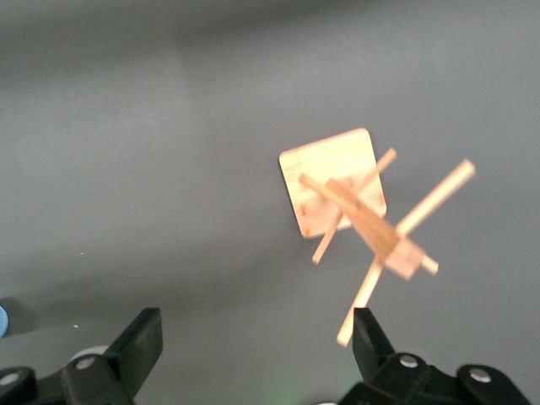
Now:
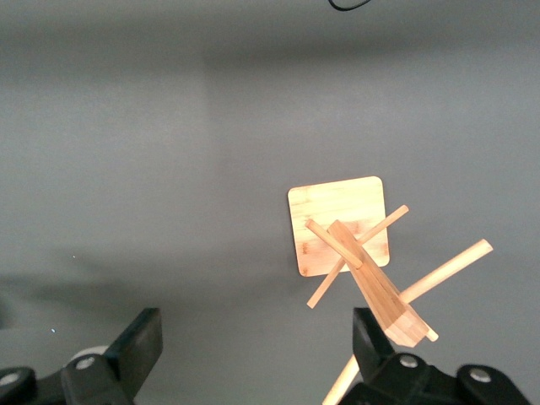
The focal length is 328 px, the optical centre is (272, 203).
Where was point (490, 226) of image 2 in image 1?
[480, 161]
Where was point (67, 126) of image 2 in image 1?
[50, 126]
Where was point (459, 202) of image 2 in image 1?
[447, 142]
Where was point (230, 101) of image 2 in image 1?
[208, 75]
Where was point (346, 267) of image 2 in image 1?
[345, 219]
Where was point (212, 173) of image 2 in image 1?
[201, 150]
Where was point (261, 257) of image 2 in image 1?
[263, 225]
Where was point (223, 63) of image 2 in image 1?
[194, 38]
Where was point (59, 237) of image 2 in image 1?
[63, 237]
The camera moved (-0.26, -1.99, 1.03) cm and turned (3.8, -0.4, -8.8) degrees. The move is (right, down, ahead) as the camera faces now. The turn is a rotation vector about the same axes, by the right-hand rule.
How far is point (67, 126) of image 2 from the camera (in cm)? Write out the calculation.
Same point in image 1: (50, 126)
Lens distortion: small
Without the rotation = (50, 126) rotated by (-3.8, 0.4, 8.8) degrees = (69, 117)
Parallax in y = 117 - 126 = -9 px, too small to triangulate
Depth by eye: about 56.7 cm
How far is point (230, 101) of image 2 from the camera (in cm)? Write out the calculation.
Same point in image 1: (208, 75)
Lens distortion: small
Without the rotation = (208, 75) rotated by (-3.8, 0.4, 8.8) degrees = (230, 92)
Parallax in y = 92 - 101 = -9 px, too small to triangulate
Depth by eye: about 55.6 cm
